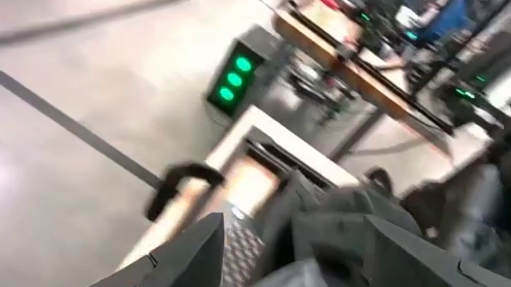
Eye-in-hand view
[request] Is the separation between the grey hat at (337,230) and the tool tip below 70 mm?
(1) No
(2) Yes
[reply] (1) No
